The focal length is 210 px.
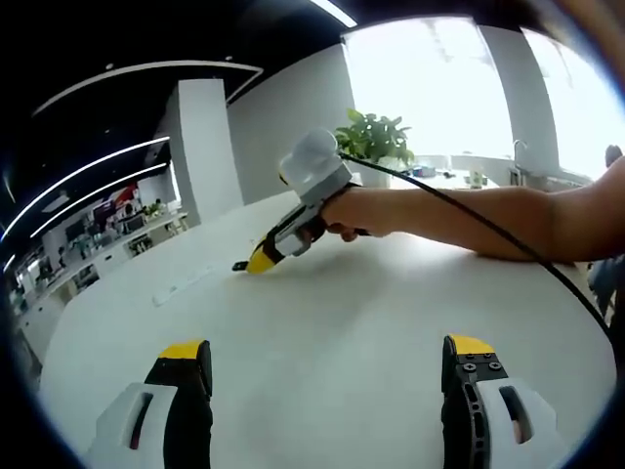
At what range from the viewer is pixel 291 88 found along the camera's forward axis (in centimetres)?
217.4

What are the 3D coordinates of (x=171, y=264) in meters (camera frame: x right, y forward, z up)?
(-0.356, 0.396, -0.046)

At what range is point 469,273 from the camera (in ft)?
0.662

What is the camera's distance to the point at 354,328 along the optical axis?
171mm

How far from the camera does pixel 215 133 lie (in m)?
2.077

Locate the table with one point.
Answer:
(322, 313)

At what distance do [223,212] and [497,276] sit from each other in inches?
105.26

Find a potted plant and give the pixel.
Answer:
(375,142)

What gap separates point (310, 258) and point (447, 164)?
137.1cm

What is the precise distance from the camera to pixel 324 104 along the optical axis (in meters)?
2.090

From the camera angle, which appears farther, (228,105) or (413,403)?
(228,105)

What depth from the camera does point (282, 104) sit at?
2.326 meters

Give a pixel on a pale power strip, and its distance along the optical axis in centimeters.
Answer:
(180, 288), 28.4 centimeters

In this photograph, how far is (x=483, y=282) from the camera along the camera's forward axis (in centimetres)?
17.8

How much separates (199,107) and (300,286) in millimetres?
2770

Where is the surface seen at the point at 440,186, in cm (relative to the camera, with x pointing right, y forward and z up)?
(49.2, 72.9, 24.3)

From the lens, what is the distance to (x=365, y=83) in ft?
5.943

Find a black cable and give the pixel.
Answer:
[493, 226]

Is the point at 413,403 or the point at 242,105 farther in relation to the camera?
the point at 242,105

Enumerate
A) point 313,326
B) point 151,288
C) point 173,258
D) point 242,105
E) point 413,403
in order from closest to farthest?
point 413,403 → point 313,326 → point 151,288 → point 173,258 → point 242,105

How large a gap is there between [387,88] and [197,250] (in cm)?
239.0
